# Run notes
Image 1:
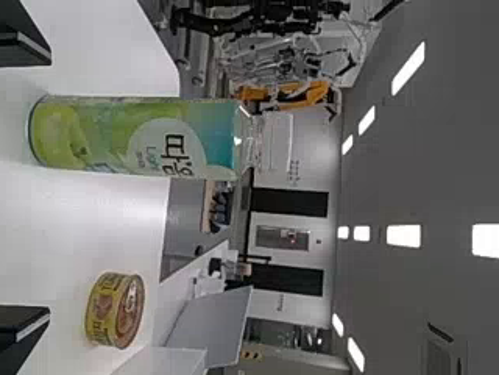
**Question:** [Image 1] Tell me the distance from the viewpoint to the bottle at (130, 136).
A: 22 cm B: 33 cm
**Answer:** A

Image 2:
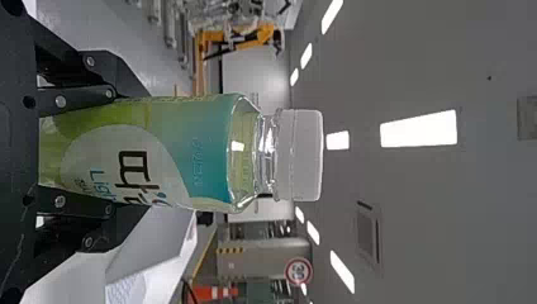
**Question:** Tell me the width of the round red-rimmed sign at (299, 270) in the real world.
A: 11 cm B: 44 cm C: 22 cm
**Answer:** B

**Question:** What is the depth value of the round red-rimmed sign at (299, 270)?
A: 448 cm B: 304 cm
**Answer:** A

